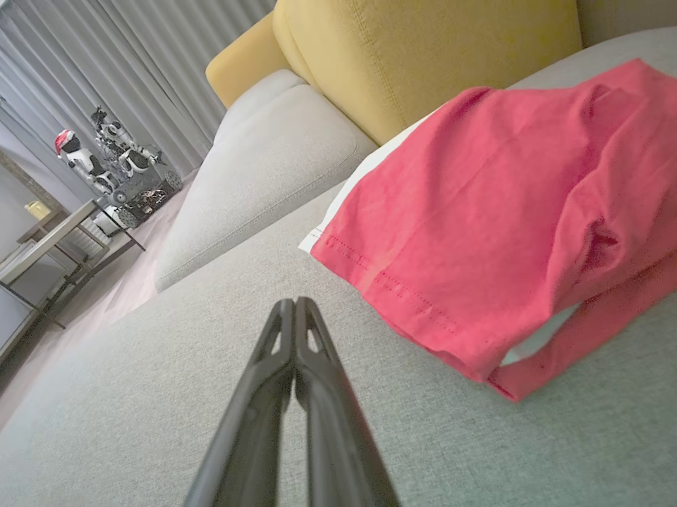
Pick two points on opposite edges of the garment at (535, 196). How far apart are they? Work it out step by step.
Actual size: about 16.3 cm
Opposite edges: (463, 92), (625, 325)
Size in the image = sqrt((625 - 463)^2 + (325 - 92)^2) = 284 px
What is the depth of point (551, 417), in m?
0.156
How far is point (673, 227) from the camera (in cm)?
14.2
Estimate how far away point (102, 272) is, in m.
2.754
